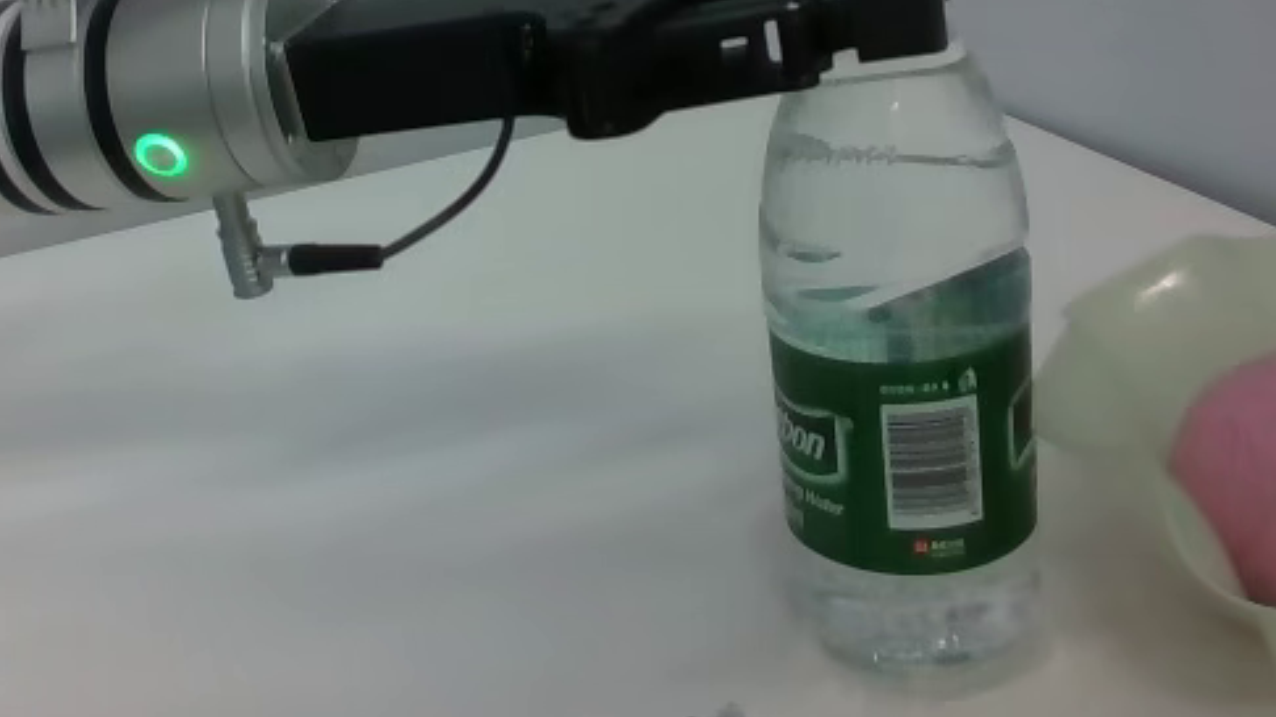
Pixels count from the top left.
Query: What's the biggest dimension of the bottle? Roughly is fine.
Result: 14 centimetres
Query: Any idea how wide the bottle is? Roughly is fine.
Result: 6 centimetres
